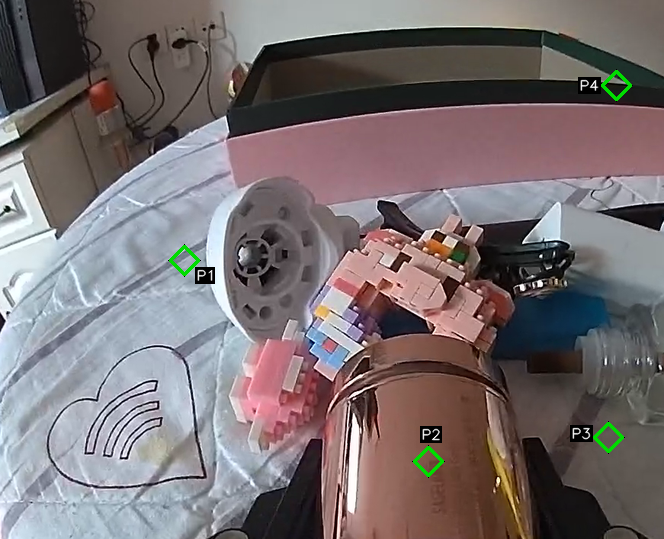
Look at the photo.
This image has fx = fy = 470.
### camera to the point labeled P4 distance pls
about 215 mm

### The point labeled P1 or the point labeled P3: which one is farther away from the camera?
the point labeled P1

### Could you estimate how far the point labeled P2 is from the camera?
about 77 mm

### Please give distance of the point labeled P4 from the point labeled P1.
about 247 mm

